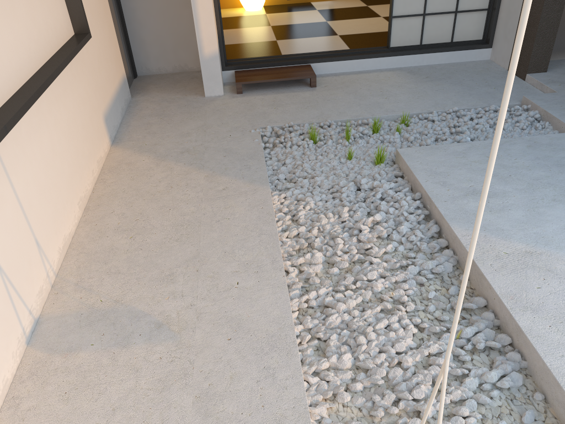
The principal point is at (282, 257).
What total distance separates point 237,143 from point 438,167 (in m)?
1.39

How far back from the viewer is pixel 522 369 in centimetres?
181

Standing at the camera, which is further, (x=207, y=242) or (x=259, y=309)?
(x=207, y=242)

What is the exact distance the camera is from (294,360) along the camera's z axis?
1829 mm

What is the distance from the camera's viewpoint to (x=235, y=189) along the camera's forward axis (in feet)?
9.51

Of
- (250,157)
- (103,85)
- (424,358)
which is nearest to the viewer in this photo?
(424,358)

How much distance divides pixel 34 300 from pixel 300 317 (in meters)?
1.14

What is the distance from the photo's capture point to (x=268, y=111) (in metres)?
3.89

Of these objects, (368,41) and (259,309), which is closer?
(259,309)

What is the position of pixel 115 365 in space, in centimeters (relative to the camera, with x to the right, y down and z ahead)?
(-64, 41, 186)

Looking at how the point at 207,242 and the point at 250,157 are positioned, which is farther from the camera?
the point at 250,157

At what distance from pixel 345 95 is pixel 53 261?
2776 millimetres

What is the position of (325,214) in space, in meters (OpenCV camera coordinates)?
(0.23, -0.24, 2.67)

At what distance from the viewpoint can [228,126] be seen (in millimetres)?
3683

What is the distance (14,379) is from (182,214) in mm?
1209

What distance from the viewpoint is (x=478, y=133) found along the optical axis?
3.40 m

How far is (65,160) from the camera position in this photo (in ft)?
8.51

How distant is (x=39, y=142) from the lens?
229cm

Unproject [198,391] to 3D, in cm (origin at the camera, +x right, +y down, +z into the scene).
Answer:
(-30, 48, 174)

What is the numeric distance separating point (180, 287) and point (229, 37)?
406 cm

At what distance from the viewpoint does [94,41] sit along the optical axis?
336 centimetres

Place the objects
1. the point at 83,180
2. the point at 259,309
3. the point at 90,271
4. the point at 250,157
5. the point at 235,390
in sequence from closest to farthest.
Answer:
1. the point at 235,390
2. the point at 259,309
3. the point at 90,271
4. the point at 83,180
5. the point at 250,157

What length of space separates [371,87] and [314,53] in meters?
0.77
